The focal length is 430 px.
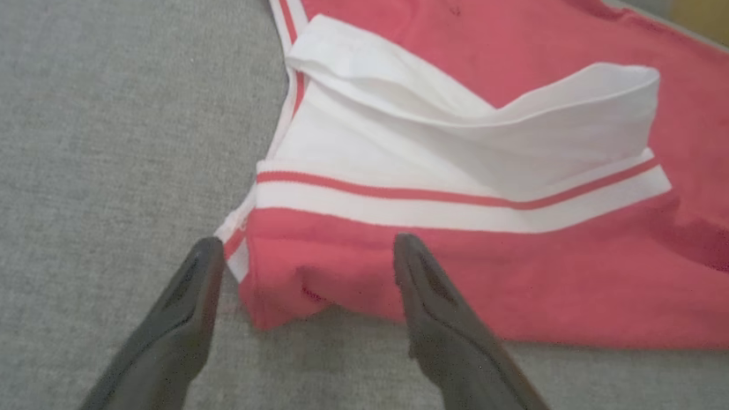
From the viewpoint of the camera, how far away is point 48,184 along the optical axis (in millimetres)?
116

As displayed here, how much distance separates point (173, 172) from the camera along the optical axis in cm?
13.2

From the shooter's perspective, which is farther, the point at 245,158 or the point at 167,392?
the point at 245,158

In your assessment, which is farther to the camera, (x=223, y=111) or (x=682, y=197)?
(x=682, y=197)

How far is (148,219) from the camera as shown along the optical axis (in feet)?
0.401

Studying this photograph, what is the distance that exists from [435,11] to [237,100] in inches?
4.43

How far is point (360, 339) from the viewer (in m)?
0.131

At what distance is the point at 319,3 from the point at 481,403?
17.4 centimetres

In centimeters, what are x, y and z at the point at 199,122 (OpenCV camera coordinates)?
(-5.7, -2.9, 14.5)

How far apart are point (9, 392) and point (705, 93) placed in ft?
1.255

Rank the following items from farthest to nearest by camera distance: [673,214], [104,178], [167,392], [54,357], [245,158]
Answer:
[673,214]
[245,158]
[104,178]
[54,357]
[167,392]

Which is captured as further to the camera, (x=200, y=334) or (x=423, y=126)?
(x=423, y=126)

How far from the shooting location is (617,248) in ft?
0.578

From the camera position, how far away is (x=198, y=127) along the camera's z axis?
144 millimetres

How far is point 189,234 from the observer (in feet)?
0.410

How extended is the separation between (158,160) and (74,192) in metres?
0.027

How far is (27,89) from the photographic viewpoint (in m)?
0.128

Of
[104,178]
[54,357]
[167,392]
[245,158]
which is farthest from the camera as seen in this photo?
[245,158]

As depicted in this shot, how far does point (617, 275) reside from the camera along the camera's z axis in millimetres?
169

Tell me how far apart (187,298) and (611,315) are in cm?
14.9

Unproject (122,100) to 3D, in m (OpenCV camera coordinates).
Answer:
(-0.083, -0.036, 0.138)

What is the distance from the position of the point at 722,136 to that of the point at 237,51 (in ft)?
0.897

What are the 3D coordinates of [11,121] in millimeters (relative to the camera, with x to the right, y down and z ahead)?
(-110, -27, 121)
